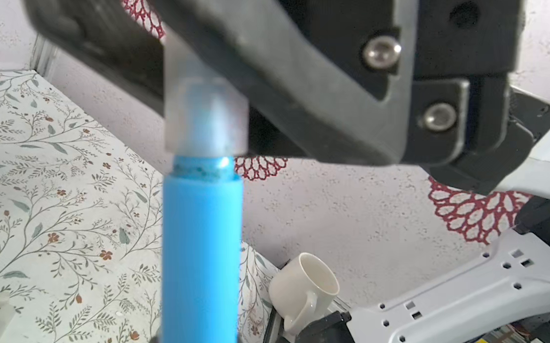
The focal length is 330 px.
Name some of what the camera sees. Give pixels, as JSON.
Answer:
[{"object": "short translucent whitish plastic cap", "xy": [206, 117]}]

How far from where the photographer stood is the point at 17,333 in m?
0.296

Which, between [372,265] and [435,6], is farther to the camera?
[372,265]

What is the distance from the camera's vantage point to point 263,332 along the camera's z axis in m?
0.531

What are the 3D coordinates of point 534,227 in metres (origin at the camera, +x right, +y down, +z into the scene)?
(0.237, 0.049, 0.381)

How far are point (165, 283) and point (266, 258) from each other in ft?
2.299

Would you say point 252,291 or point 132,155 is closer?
point 252,291

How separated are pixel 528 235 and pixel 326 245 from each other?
37.1 cm

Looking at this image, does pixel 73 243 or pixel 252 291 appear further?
pixel 252 291

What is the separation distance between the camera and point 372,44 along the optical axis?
82 mm

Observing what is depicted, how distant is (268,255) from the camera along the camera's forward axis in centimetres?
74.5

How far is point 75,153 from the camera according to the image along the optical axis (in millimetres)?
552

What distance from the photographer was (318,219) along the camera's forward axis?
0.702 meters

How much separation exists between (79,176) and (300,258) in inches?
15.78

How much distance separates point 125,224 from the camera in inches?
19.92

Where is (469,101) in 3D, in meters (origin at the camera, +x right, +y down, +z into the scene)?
(0.050, -0.017, 0.102)

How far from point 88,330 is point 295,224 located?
0.447 metres

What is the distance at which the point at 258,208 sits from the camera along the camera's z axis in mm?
717
